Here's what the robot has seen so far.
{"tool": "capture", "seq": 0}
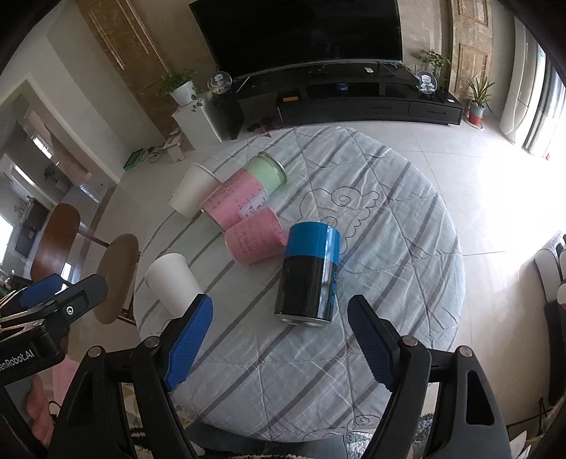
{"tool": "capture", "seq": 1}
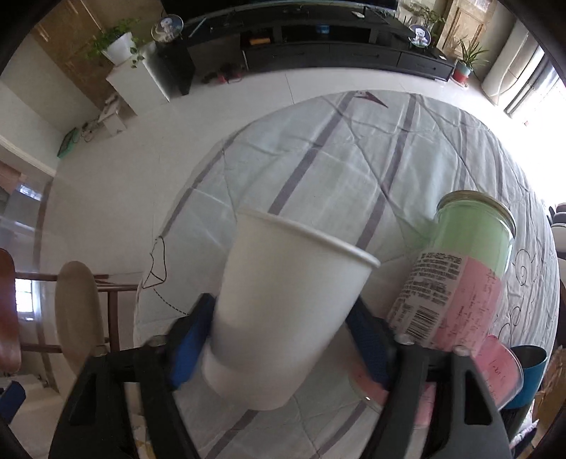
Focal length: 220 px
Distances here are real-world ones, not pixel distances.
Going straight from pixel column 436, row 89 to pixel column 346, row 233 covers 1.829 m.
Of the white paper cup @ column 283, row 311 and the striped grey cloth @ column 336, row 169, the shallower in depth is the white paper cup.
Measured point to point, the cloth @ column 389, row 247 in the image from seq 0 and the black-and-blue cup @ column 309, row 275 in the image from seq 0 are 0.126 m apart.
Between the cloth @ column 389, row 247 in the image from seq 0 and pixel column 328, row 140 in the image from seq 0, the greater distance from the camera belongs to pixel column 328, row 140 in the image from seq 0.
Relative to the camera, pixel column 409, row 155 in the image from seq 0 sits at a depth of 1.188 m.
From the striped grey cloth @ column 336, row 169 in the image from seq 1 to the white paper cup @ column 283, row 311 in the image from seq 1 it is 0.112 m.
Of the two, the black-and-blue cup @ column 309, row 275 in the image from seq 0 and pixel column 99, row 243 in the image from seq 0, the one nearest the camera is the black-and-blue cup @ column 309, row 275 in the image from seq 0.
